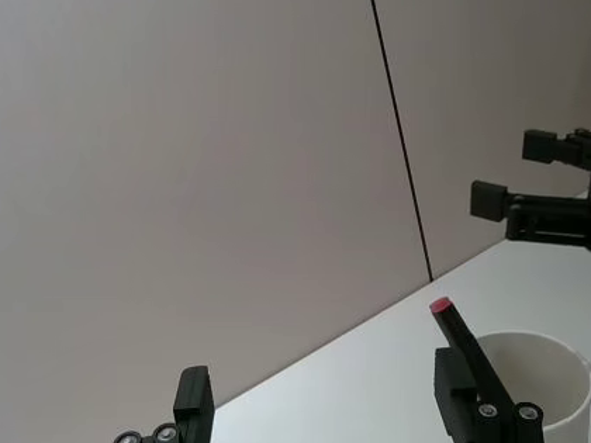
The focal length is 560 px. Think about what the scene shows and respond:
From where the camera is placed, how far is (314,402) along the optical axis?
1.762 feet

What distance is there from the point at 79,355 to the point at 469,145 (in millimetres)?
500

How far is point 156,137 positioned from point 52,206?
4.18 inches

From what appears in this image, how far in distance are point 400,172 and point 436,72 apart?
12.2cm

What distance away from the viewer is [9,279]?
465mm

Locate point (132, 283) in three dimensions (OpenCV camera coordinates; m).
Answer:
(-0.152, 0.058, 0.521)

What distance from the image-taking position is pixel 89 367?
1.714 ft

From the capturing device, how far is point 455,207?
70.3 cm

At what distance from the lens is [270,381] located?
0.579 m

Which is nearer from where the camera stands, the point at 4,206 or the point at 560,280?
the point at 4,206

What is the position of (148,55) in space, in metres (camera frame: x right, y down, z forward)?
(-0.127, -0.143, 0.472)

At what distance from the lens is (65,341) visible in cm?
50.4

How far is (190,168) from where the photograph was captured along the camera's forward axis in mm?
518

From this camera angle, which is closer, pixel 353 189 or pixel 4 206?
pixel 4 206

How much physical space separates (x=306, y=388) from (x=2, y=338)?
283 mm

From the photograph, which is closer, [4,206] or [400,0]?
[4,206]

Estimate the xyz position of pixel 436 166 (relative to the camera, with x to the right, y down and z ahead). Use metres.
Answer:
(0.171, -0.067, 0.669)

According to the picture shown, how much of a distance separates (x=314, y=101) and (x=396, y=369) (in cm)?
28.0

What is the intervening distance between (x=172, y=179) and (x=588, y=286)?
0.443m

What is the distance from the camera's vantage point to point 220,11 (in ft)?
1.613

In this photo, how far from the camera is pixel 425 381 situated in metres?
0.525
